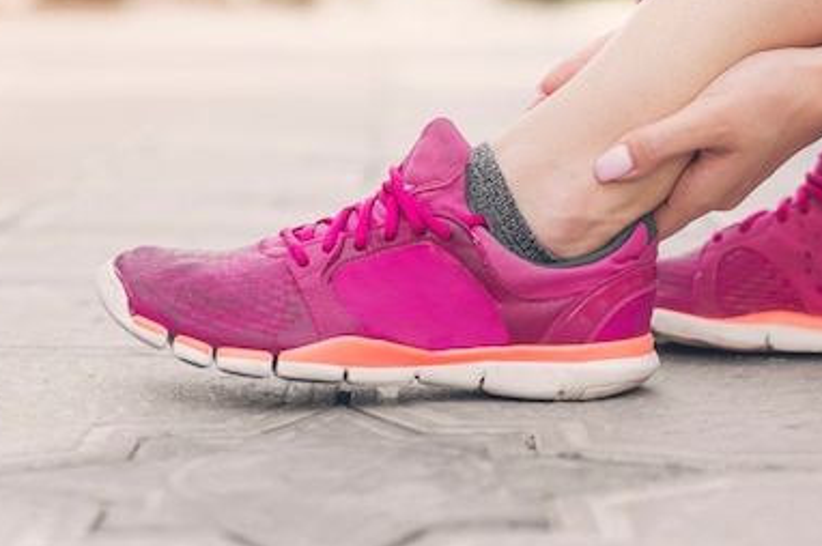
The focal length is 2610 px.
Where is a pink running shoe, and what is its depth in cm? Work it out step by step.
Position in the image: (401, 297)
Edges: (100, 284), (650, 306)
Size in pixels = √((650 − 100)² + (306 − 284)²) = 550 px
Physical size ≈ 25.9 cm
Depth = focal length × physical size ÷ size in pixels = 2610 × 25.9 ÷ 550 = 122.9 cm
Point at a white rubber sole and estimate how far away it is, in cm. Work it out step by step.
Position in the image: (407, 362)
Edges: (110, 314), (644, 379)
Size in pixels = √((644 − 110)² + (379 − 314)²) = 538 px
Physical size ≈ 25.1 cm
Depth = focal length × physical size ÷ size in pixels = 2610 × 25.1 ÷ 538 = 121.8 cm
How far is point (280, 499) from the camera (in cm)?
105.2
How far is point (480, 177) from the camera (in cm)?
123.8
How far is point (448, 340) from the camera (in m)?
1.22
